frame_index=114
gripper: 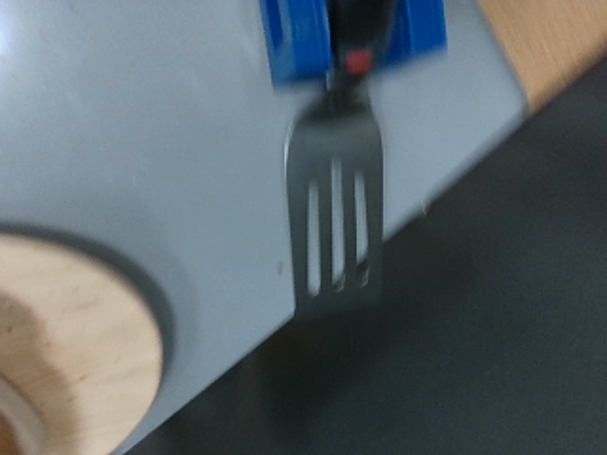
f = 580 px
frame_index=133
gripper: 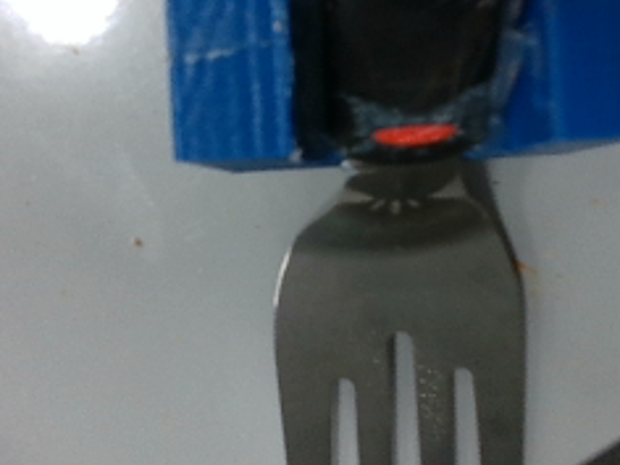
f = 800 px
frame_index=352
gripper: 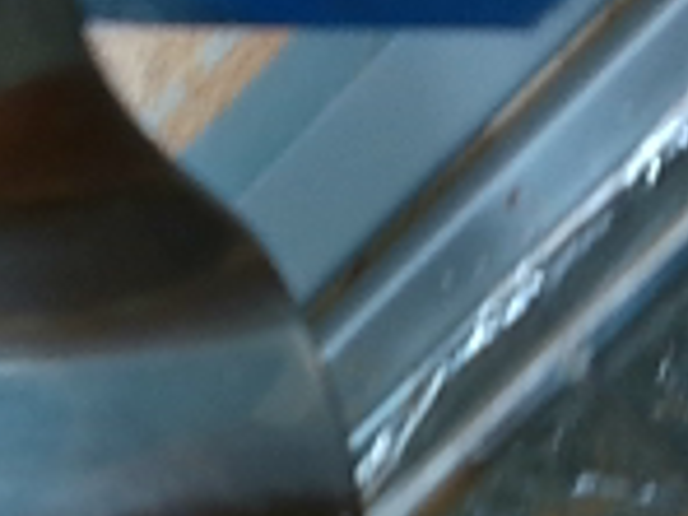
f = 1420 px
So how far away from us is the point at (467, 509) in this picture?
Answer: Approx. 7 in.
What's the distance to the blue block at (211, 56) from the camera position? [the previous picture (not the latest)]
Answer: Approx. 3 in.
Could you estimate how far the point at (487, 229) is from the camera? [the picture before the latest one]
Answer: Approx. 5 in.
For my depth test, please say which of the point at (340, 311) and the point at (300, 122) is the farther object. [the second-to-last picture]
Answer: The point at (340, 311).
